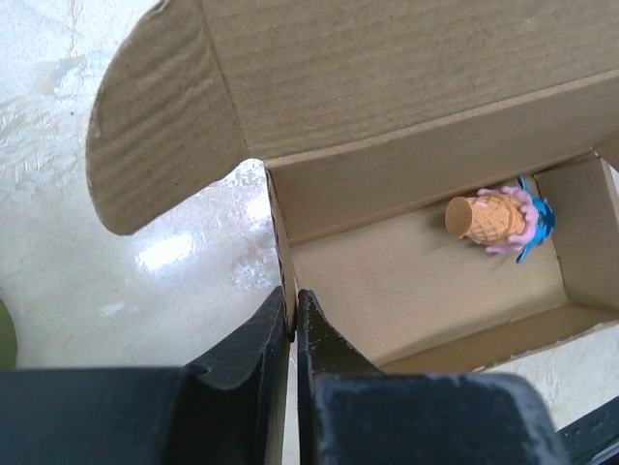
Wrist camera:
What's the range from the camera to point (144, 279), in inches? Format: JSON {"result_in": 9.1}
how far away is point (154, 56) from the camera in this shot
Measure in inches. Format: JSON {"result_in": 2.8}
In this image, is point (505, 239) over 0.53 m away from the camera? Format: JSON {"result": false}
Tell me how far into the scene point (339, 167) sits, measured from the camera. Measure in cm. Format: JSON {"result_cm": 11.8}
